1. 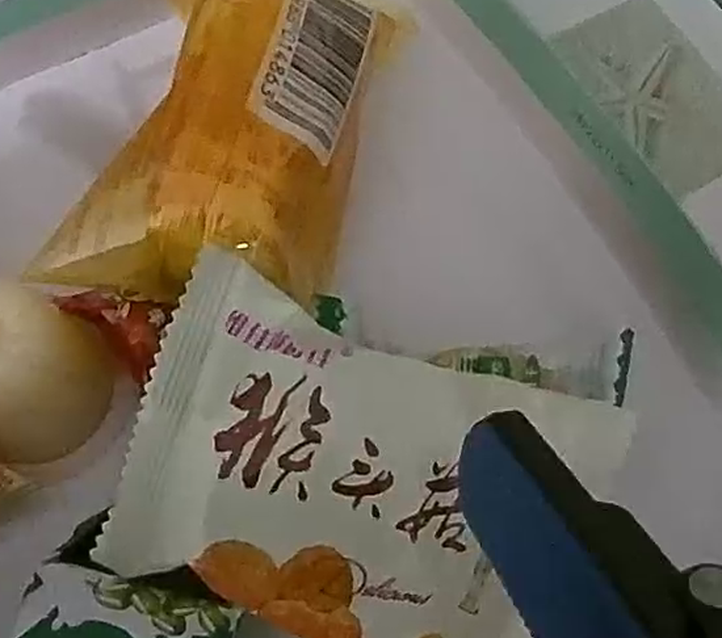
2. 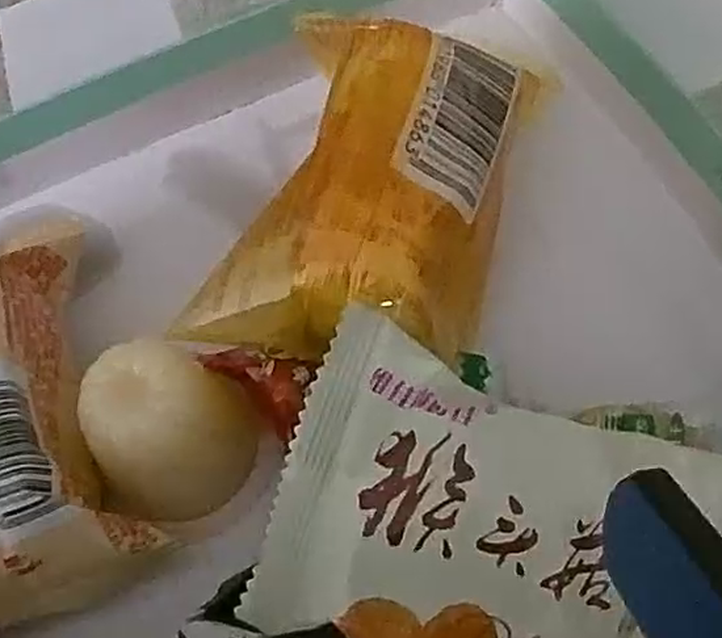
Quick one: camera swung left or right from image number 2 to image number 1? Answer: right
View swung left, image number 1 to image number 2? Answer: yes
